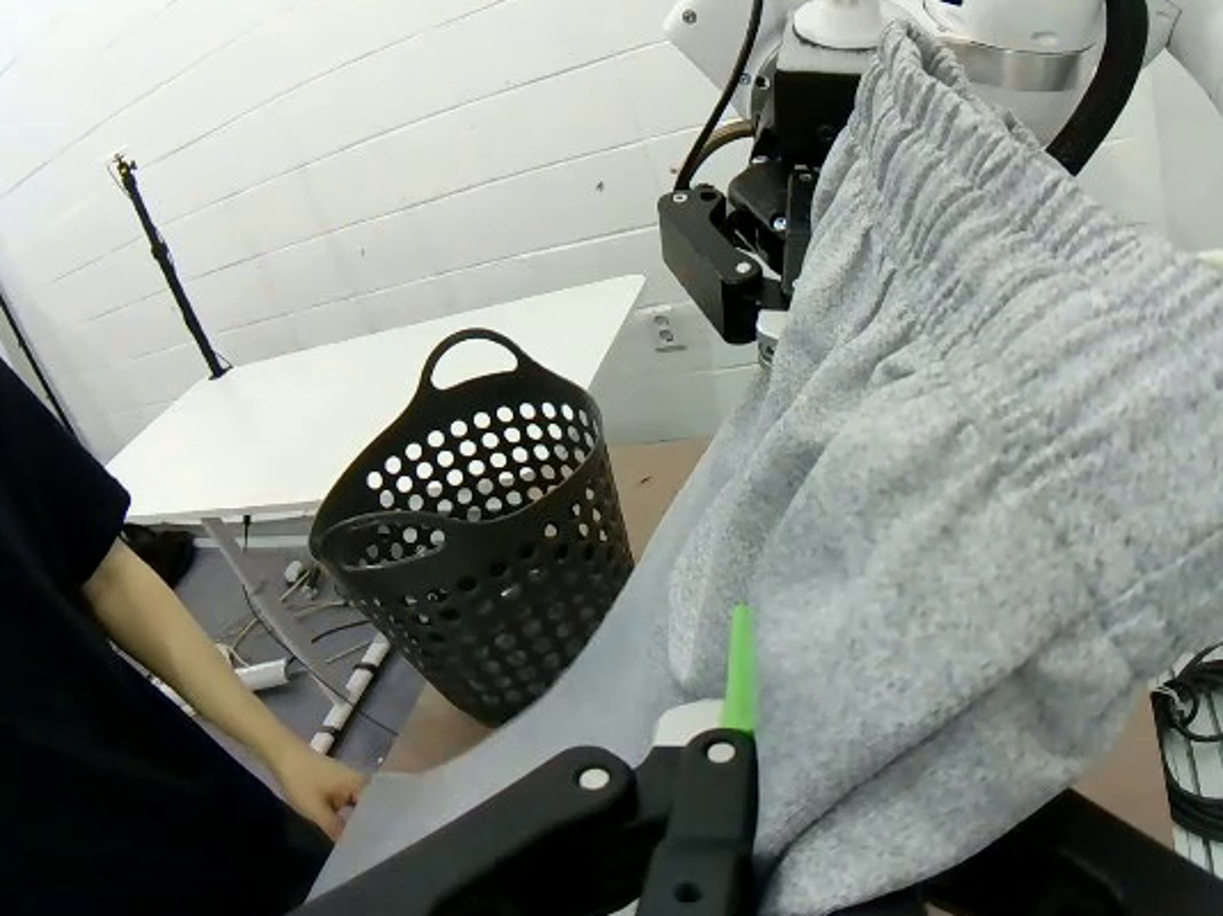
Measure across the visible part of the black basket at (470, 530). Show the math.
True size: about 24.3 cm
Edge pixels: (398, 649), (585, 393)
Size in pixels = sqrt((585 - 398)^2 + (649 - 393)^2) = 317 px
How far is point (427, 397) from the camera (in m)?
0.705
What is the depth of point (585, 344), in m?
1.269
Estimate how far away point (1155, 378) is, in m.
0.076
